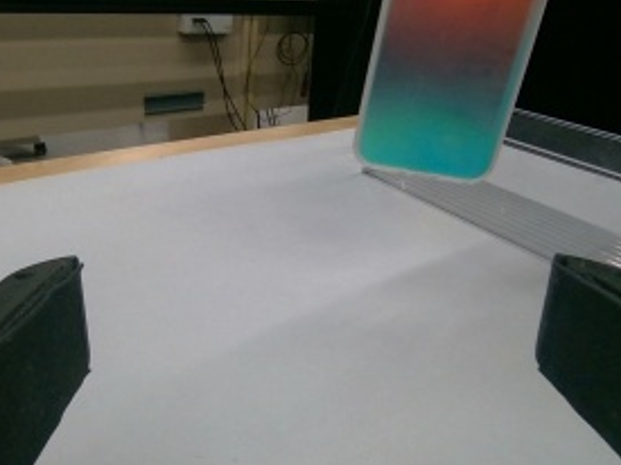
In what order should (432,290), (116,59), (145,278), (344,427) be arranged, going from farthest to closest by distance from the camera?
1. (116,59)
2. (432,290)
3. (145,278)
4. (344,427)

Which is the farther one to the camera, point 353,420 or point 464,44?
point 464,44

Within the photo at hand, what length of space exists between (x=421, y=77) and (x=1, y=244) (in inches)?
10.63

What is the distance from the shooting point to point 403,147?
0.819ft

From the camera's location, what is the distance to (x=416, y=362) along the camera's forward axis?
0.824 ft

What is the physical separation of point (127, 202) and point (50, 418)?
0.319 metres

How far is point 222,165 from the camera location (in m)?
0.460

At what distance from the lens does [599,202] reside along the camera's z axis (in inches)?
16.51

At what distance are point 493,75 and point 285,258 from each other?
0.161m

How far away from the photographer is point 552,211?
44.2 centimetres

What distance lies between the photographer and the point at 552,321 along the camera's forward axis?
0.095m

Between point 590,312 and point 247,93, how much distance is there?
5.440ft

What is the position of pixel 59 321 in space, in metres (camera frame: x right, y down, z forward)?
(-0.042, 0.015, 0.077)

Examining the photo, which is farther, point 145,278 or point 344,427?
point 145,278

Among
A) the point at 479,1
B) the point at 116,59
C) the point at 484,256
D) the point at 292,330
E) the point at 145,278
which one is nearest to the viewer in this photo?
the point at 479,1

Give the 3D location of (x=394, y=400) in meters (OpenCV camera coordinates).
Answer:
(0.037, 0.077, 0.225)

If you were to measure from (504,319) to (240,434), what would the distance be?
0.173 m

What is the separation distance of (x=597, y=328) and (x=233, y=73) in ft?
5.320

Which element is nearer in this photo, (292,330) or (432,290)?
(292,330)

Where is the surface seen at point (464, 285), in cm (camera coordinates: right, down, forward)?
(9.6, 3.4, 32.1)

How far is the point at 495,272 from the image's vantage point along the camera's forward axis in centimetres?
34.2

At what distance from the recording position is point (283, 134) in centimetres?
62.8

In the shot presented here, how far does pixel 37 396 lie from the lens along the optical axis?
0.070 meters
